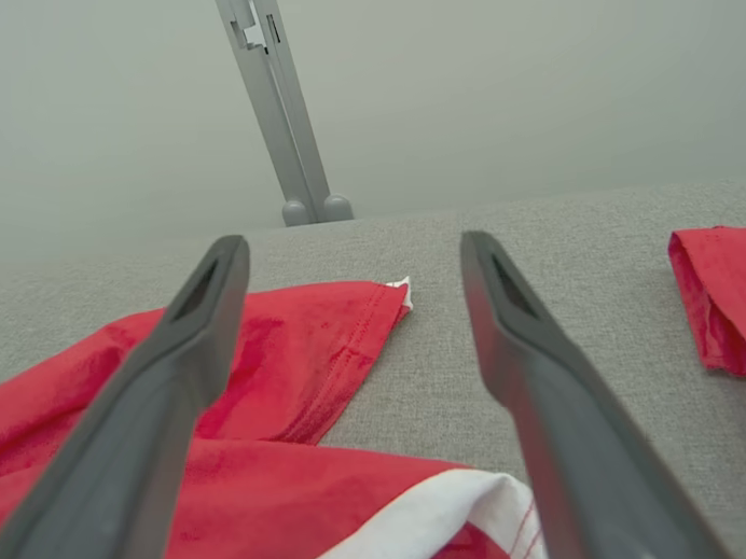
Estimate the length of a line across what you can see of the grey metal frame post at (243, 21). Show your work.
Actual span: about 7.3 cm
Opposite edges: (225, 28), (278, 11)
Span in the image = sqrt((278 - 225)^2 + (28 - 11)^2) = 56 px
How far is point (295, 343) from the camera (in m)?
0.270
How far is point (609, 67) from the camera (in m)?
0.602
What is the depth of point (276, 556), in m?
0.186
